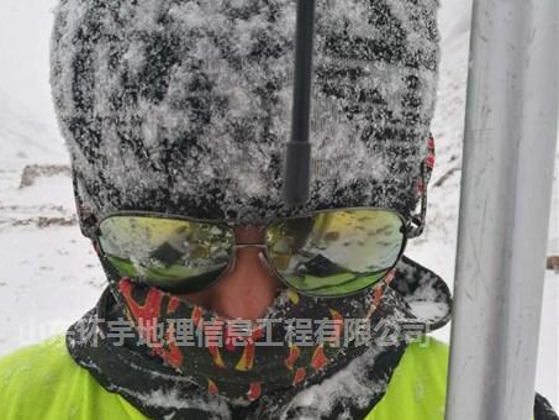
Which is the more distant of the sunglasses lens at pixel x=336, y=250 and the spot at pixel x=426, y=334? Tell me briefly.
The spot at pixel x=426, y=334 is more distant.
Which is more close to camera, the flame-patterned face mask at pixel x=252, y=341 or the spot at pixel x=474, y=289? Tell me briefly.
Closer: the spot at pixel x=474, y=289
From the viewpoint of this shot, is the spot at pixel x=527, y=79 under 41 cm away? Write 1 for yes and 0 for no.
1
